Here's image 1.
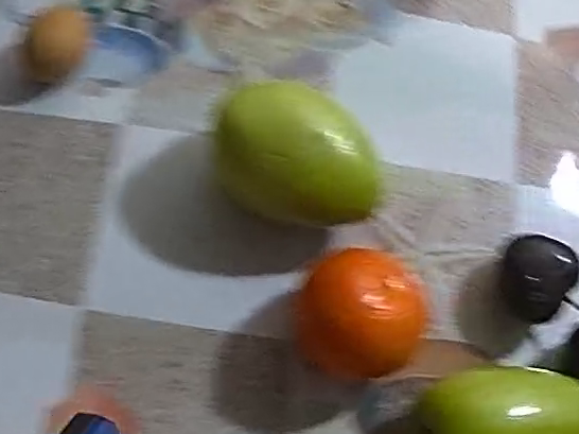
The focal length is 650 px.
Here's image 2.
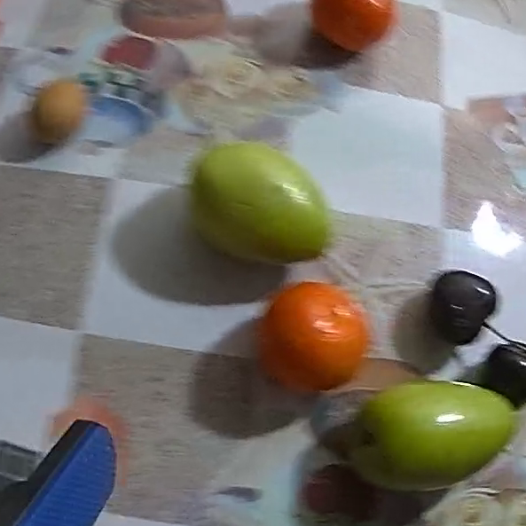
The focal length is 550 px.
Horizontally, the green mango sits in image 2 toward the right.
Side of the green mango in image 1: right.
